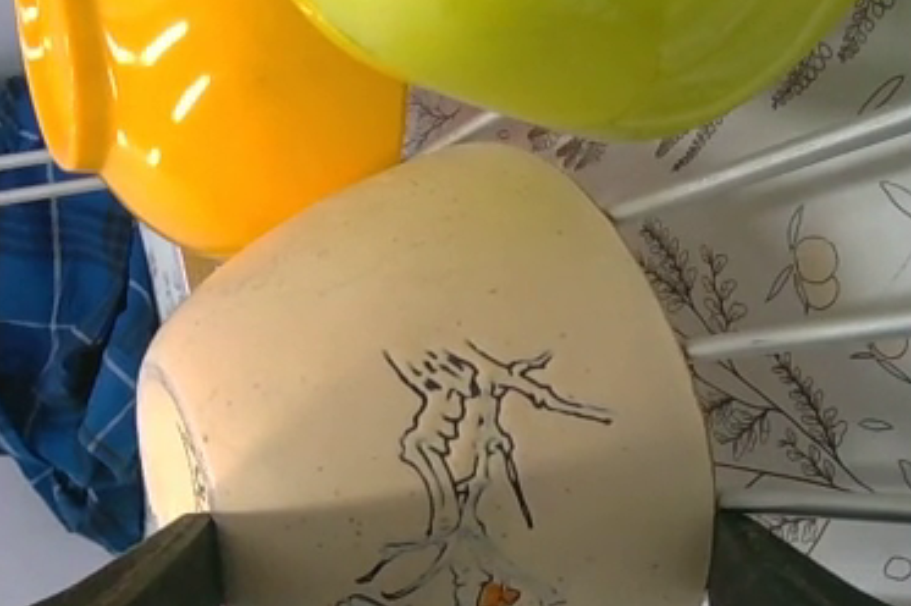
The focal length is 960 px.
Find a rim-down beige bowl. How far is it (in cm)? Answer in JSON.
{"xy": [431, 426], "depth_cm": 12.9}
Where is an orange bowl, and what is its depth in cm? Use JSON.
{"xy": [177, 42], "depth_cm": 18.0}
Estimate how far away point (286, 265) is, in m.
0.14
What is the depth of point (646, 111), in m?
0.12
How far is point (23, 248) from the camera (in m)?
0.58
